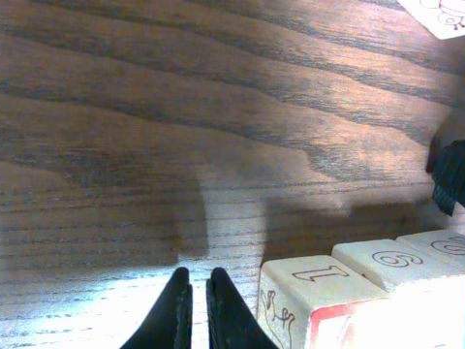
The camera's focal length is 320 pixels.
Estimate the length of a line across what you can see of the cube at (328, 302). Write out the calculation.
Real span ~ 4.2 cm
Opposite edges: (258, 302), (391, 302)
Span in pixels = 391 - 258 = 133 px
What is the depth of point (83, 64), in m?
0.086
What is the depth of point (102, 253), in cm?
9.7
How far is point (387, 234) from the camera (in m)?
0.128
